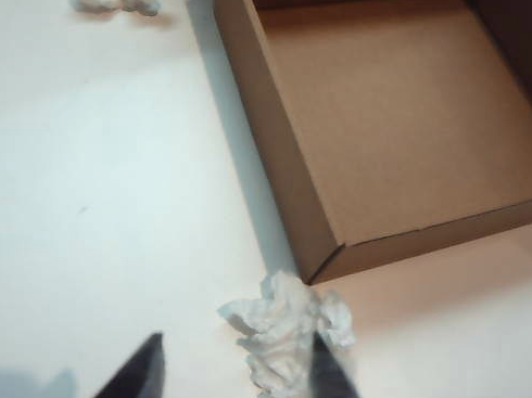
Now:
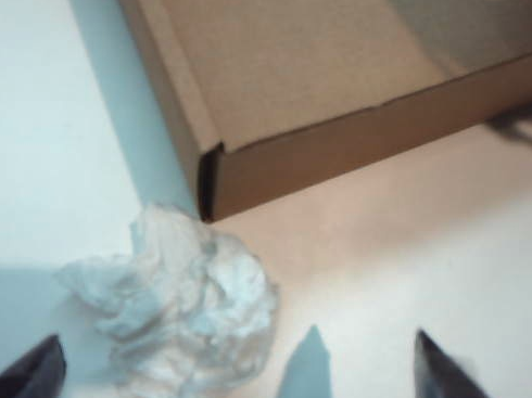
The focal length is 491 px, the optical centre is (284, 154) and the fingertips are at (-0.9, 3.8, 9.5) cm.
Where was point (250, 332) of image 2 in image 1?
[346, 344]
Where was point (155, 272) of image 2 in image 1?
[284, 310]
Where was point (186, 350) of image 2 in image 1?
[298, 359]
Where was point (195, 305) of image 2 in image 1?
[310, 329]
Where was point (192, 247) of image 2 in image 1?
[305, 298]
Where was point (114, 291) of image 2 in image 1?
[261, 319]
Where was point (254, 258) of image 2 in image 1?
[346, 305]
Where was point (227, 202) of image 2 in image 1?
[326, 273]
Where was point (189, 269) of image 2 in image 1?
[305, 310]
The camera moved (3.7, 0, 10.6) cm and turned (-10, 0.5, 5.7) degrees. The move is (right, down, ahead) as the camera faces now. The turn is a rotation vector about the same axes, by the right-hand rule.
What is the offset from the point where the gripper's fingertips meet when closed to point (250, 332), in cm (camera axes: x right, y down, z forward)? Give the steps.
Match in image 1: (346, 344)
Lens distortion: small
Without the rotation = (346, 344) rotated by (10, -0.5, -5.7) degrees = (352, 244)
Shift in x = 352 − 250 = 102 px
Pixels from centre = 352 − 284 = 68 px
Depth = (focal length × move right − pixels from centre × move ahead) / shift = (491 × 3.7 − 68 × 10.6) / 102 = (1816.7 − 720.8) / 102 = 1095.9 / 102 = 10.7 cm
Right of the camera = (x − centre x) × depth / focal length = (250 − 284) × 10.7 / 491 = -0.7 cm
Down from the camera = (y − centre y) × depth / focal length = (332 − 154) × 10.7 / 491 = 3.9 cm
Offset = (right, down, depth) − fingertips = (-0.7, 3.9, 10.7) − (-0.9, 3.8, 9.5) = (0.2, 0.1, 1.2) cm
Between the fingers? maybe
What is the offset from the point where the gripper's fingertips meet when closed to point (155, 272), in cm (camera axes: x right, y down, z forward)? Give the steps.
Match in image 1: (284, 310)
Lens distortion: small
Without the rotation = (284, 310) rotated by (10, -0.5, -5.7) degrees = (291, 219)
Shift in x = 291 − 155 = 136 px
Pixels from centre = 291 − 284 = 7 px
Depth = (focal length × move right − pixels from centre × move ahead) / shift = (491 × 3.7 − 7 × 10.6) / 136 = (1816.7 − 74.2) / 136 = 1742.5 / 136 = 12.8 cm
Right of the camera = (x − centre x) × depth / focal length = (155 − 284) × 12.8 / 491 = -3.4 cm
Down from the camera = (y − centre y) × depth / focal length = (272 − 154) × 12.8 / 491 = 3.1 cm
Offset = (right, down, depth) − fingertips = (-3.4, 3.1, 12.8) − (-0.9, 3.8, 9.5) = (-2.5, -0.7, 3.3) cm
Between the fingers? no
